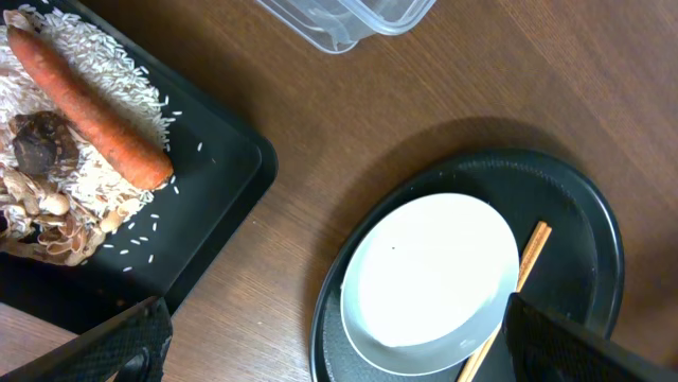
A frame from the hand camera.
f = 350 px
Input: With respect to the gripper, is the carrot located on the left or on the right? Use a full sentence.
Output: The side of the gripper that the carrot is on is the left.
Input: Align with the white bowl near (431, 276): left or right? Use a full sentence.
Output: Relative to the gripper, the white bowl is on the right.
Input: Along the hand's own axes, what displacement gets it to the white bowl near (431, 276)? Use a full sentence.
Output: Move the gripper 3.6 inches right, 6.1 inches down and 7.9 inches forward.
